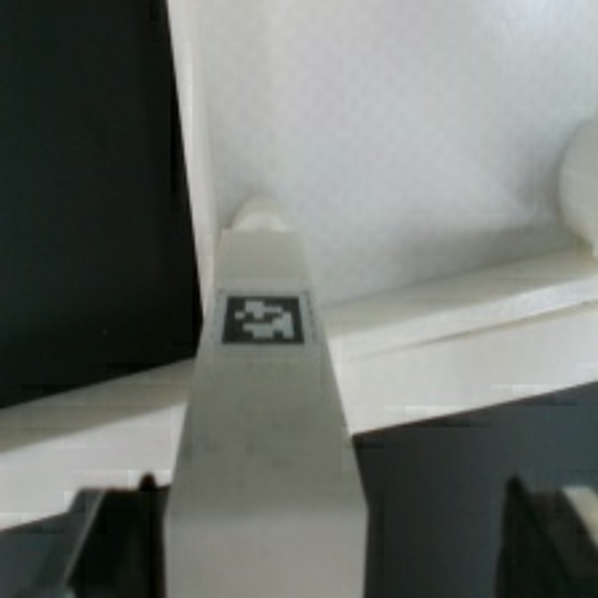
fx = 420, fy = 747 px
1. How far from the camera would you say the point at [265, 417] is?
A. 7.9 cm
B. 4.3 cm
A
2. Find the distance between the point at [60, 236] and the camera.
A. 27.6 cm
B. 19.5 cm
B
3. The point at [471, 455] and the point at [556, 52]: which one is nearer to the camera?
A. the point at [471, 455]
B. the point at [556, 52]
B
4. Where along the depth axis is the point at [447, 164], counting from the camera?
A. 29.6 cm
B. 14.0 cm
C. 20.4 cm
C
5. hey which is further back, the point at [6, 481] or the point at [492, 460]
A. the point at [6, 481]
B. the point at [492, 460]
B
6. Could you work out the distance between the point at [447, 164] and the point at [556, 52]?
A. 19.0 cm
B. 12.7 cm
C. 8.6 cm
D. 5.7 cm
D
